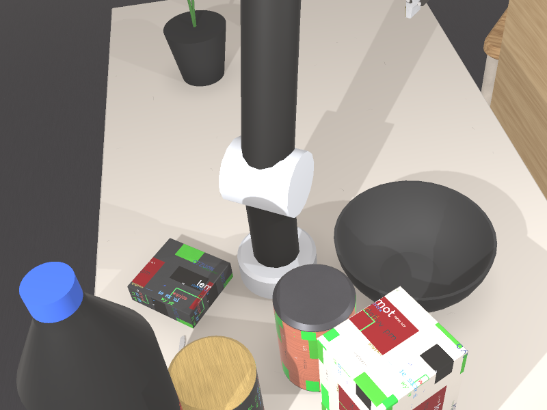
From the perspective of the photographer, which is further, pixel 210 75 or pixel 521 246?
pixel 210 75

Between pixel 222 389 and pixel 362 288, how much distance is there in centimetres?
18.9

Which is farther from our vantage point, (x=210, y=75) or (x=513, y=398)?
(x=210, y=75)

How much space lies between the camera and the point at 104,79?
2.365 meters

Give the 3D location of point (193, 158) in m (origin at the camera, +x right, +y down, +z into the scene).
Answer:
(-0.107, -0.062, 0.904)

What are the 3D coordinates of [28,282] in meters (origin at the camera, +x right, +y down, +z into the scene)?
(-0.133, 0.042, 0.367)

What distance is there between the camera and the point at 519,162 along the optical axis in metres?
0.846

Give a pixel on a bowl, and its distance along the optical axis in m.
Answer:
(415,242), 0.760 m

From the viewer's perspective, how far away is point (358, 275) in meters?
0.720

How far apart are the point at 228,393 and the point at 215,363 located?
0.030 m

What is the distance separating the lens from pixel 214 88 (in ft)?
3.323

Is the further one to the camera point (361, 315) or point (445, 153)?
point (445, 153)

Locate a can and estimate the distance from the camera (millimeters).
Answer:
[308,317], 577 millimeters

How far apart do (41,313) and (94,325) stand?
0.033 meters

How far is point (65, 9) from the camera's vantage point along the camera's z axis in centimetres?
274.3

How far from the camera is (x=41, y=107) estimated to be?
7.476 ft

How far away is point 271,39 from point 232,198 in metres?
0.165

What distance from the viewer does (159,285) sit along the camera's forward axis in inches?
28.49

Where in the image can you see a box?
(180, 282)

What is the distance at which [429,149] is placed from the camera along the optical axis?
878mm
